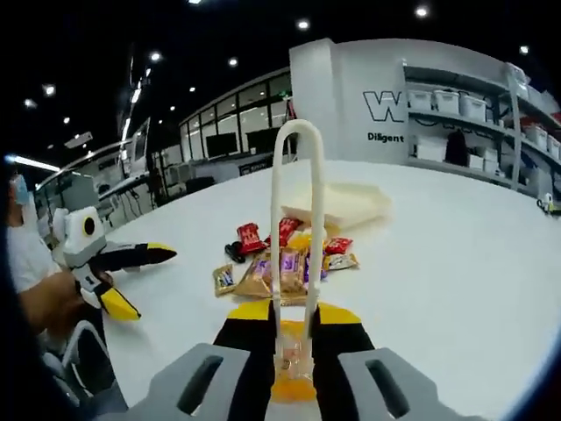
[request] Please report the distance between the lens and the spot at column 320, row 233.
[reply] 0.08 m
[request] How far away does the spot at column 398, row 124 sit from the point where this was shot?
[reply] 1.97 m
[request] Which object lies further away from the lens, the spot at column 167, row 141 or the spot at column 293, row 264?
[reply] the spot at column 167, row 141
[request] how far away is the spot at column 320, row 72 from the camera in this shot
[reply] 2.00 m
